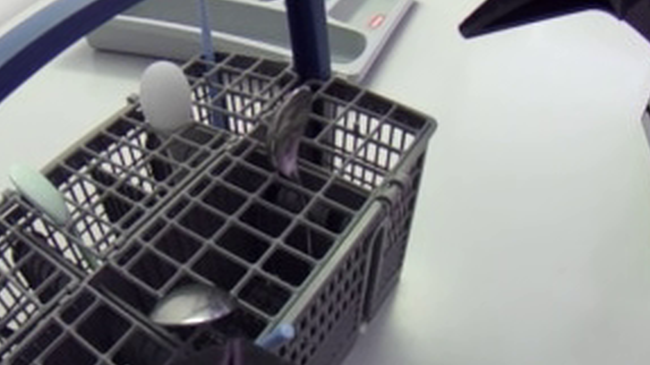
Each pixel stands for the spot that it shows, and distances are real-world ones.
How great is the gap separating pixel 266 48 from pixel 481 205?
0.793ft

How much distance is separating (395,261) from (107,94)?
361 mm

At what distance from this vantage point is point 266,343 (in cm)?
16.3

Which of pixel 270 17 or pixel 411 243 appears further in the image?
pixel 270 17

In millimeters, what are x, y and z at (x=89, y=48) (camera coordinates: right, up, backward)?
(-285, 171, -572)

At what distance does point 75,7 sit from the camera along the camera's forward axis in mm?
129

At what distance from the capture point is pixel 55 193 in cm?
19.0

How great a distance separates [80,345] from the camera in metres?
0.157

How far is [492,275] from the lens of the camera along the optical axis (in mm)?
332

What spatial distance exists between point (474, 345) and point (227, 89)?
0.682 feet

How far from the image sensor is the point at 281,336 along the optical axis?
166mm

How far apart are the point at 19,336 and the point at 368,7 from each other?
573 mm

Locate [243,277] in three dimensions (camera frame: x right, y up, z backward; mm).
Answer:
(-29, -34, -182)

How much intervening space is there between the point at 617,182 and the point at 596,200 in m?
0.041

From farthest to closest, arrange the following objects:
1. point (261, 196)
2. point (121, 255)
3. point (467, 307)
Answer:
1. point (467, 307)
2. point (261, 196)
3. point (121, 255)

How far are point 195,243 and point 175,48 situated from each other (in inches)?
14.78

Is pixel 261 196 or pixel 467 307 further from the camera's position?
pixel 467 307

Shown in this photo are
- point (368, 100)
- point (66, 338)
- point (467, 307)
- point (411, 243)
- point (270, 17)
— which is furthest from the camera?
point (270, 17)

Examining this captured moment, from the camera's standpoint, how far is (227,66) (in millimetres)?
288

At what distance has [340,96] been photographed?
27.5 cm

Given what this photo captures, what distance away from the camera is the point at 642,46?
61.1 centimetres

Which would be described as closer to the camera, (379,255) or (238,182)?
(238,182)

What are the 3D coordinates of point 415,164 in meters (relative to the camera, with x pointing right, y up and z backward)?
(0.044, 0.009, -0.245)
